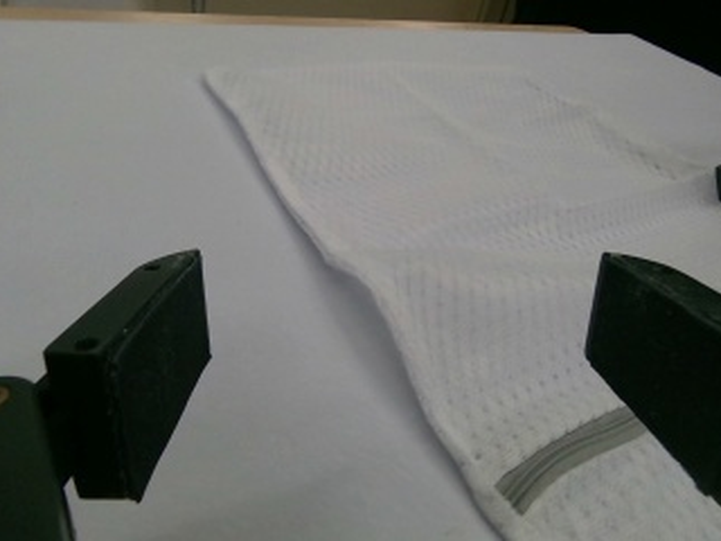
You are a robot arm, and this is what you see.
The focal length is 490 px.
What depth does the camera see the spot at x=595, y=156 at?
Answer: 35.2 cm
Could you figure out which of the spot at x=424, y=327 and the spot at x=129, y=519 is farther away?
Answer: the spot at x=424, y=327
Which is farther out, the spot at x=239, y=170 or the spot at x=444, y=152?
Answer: the spot at x=444, y=152
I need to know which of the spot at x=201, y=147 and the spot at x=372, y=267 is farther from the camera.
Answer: the spot at x=201, y=147
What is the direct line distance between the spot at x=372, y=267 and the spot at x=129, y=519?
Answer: 13.6 cm
